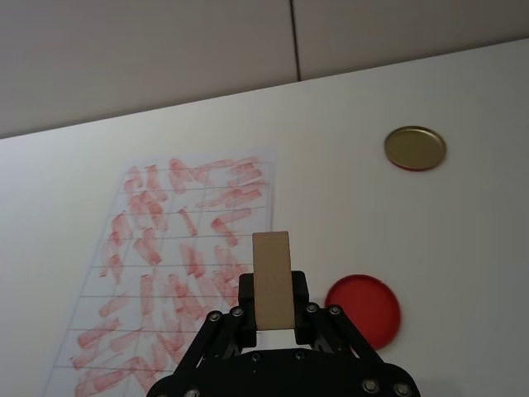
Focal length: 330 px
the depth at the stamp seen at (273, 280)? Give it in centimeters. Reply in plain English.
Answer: The stamp seen at (273, 280) has a depth from the camera of 15.6cm.
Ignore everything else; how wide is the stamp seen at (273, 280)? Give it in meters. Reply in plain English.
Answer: The breadth of the stamp seen at (273, 280) is about 0.018m.
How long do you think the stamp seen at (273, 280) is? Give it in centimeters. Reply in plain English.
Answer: At full length, the stamp seen at (273, 280) measures close to 4.7cm.
